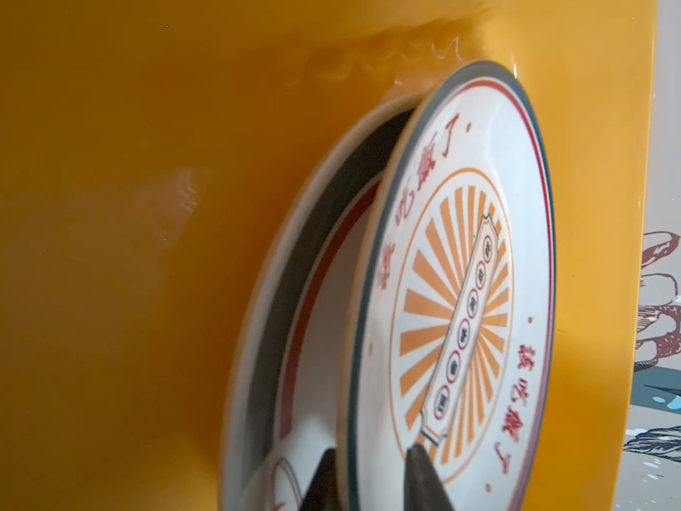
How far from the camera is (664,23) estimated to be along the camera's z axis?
158mm

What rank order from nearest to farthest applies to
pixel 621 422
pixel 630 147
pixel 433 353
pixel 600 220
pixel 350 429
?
pixel 350 429 < pixel 433 353 < pixel 630 147 < pixel 600 220 < pixel 621 422

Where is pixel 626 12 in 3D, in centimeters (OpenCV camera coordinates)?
(12.1, -9.6, 14.9)

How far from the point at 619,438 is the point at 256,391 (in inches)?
9.51

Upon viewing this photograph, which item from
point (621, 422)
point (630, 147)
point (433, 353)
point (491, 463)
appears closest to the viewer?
point (433, 353)

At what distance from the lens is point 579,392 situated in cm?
23.7

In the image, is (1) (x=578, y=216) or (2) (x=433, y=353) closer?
(2) (x=433, y=353)

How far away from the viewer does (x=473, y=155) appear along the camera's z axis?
12.9 cm

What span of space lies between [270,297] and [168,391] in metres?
0.03

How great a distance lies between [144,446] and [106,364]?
0.02 m

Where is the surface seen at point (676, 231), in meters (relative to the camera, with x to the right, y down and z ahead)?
(0.215, -0.014, 0.225)

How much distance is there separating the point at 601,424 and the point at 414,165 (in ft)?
0.73

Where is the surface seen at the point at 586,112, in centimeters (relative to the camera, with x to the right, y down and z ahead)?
(12.3, -6.7, 17.9)

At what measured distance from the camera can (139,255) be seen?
0.266 feet

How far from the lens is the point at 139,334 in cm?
8.3

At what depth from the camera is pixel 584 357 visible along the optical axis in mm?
237

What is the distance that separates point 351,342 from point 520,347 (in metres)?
0.13

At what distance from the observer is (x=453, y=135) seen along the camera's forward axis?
11.6cm

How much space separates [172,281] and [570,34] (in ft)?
0.62

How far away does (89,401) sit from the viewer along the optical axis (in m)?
0.08

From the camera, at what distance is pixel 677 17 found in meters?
0.15

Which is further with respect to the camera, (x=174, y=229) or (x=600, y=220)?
(x=600, y=220)

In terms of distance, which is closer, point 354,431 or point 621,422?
point 354,431
